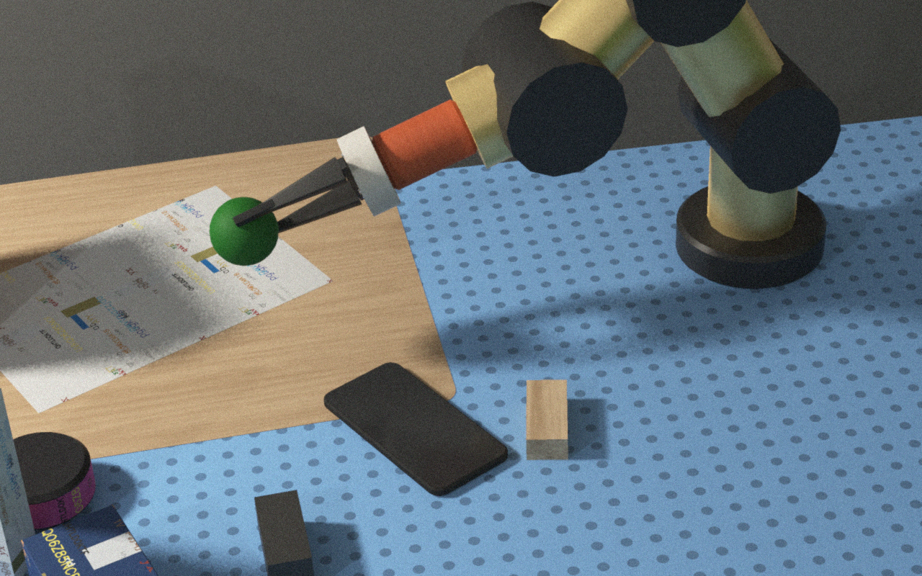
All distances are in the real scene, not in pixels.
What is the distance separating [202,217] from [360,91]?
449mm

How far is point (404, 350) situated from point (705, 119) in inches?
12.95

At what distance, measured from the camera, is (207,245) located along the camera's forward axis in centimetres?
177.5

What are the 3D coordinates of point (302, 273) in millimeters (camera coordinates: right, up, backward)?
(-146, 13, -1731)

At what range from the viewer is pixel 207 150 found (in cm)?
222.7

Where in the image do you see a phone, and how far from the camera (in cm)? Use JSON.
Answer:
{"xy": [415, 428], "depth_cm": 153.4}

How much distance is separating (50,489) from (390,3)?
881mm

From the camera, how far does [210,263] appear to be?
175.0 cm

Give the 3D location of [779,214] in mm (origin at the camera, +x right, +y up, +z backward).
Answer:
(283, 65, -1675)

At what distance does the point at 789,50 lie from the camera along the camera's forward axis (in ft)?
7.43

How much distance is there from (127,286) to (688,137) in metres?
0.85

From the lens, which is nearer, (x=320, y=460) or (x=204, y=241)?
(x=320, y=460)

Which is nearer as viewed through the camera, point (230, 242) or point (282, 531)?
point (282, 531)

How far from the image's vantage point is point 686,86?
1.67m

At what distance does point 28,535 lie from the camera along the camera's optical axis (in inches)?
55.99

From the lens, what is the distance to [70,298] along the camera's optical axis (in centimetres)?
171.5

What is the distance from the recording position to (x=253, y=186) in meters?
1.86

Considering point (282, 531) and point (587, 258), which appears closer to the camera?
point (282, 531)
